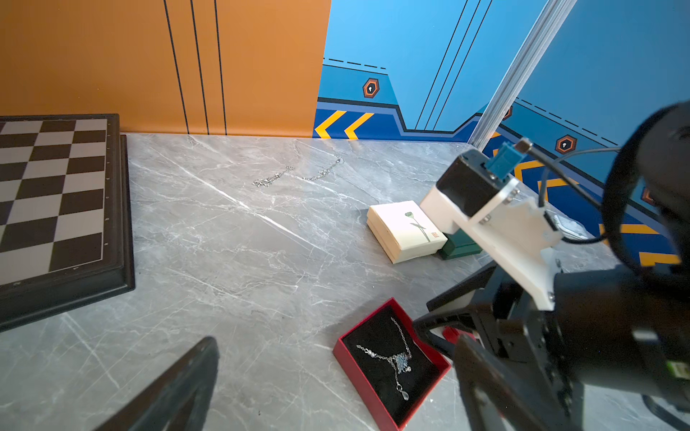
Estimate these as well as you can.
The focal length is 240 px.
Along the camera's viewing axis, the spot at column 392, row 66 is 58.6cm out.
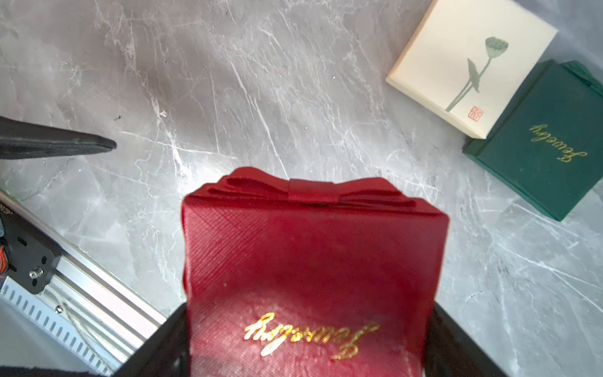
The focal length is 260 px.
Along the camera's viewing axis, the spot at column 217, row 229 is 8.2cm out.
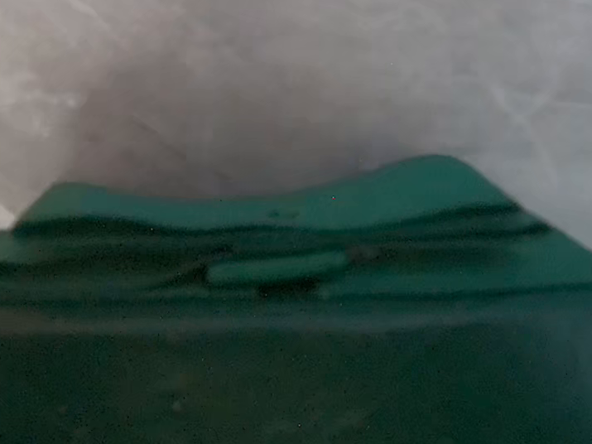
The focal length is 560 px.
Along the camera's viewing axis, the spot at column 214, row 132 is 9.2cm out.
